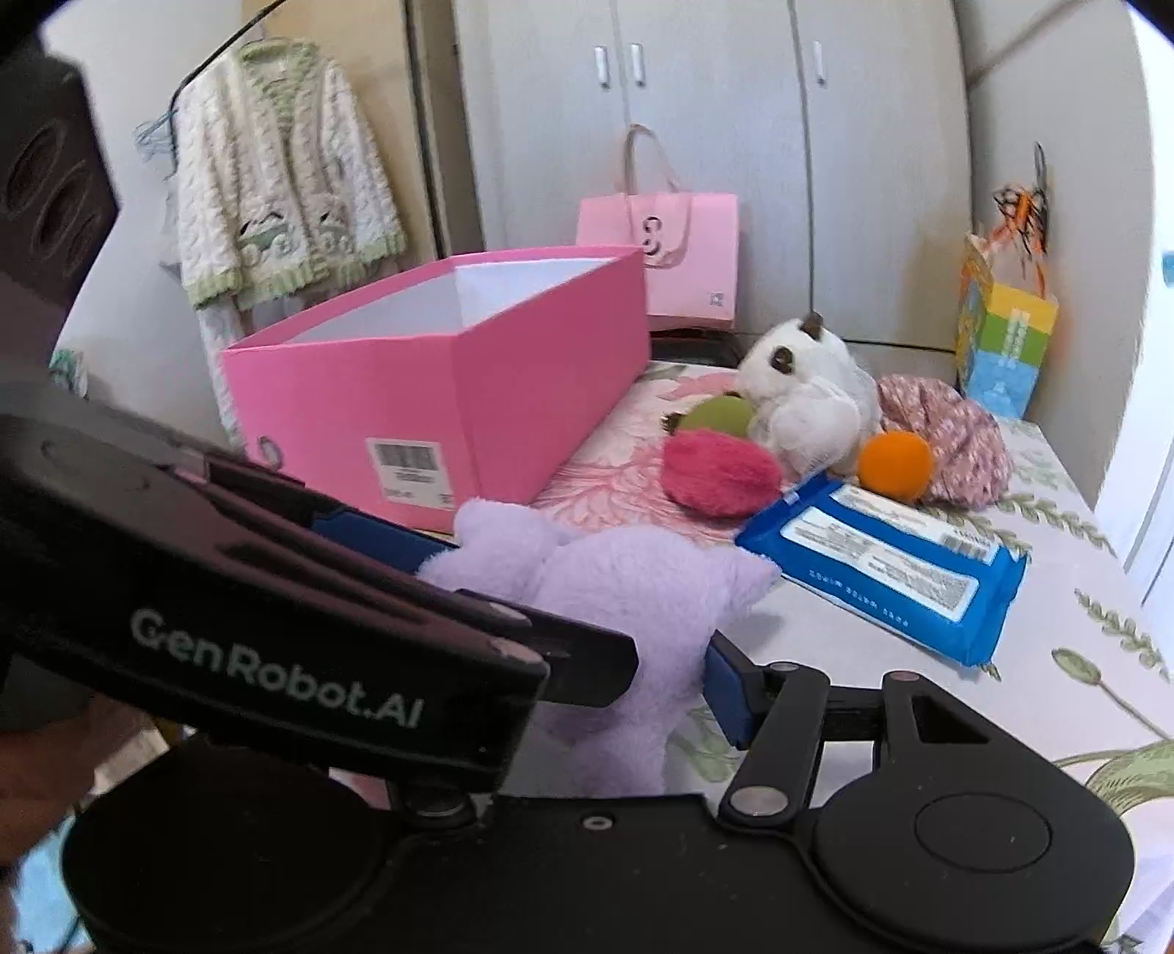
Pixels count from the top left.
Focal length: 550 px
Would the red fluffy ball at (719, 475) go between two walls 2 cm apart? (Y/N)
N

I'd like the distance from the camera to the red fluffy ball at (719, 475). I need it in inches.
It's roughly 10.1 in from the lens.

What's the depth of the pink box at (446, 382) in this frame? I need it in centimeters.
Roughly 22.6 cm from the viewpoint.

